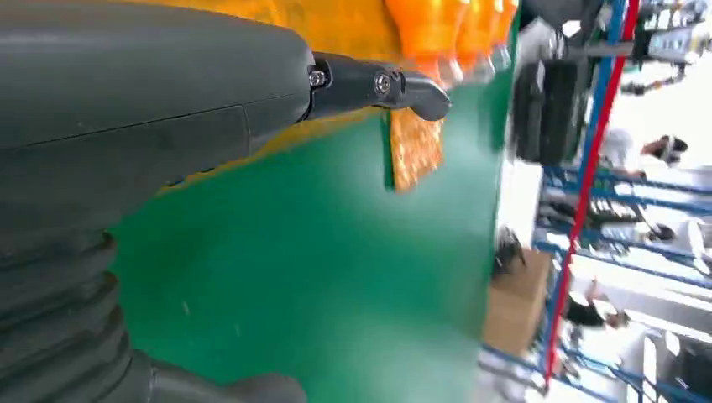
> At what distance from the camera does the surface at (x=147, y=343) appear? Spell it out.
two hundred twenty millimetres
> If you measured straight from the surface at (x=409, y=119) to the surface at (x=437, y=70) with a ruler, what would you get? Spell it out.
seventy-nine millimetres
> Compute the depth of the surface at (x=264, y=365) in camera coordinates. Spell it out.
three hundred sixteen millimetres
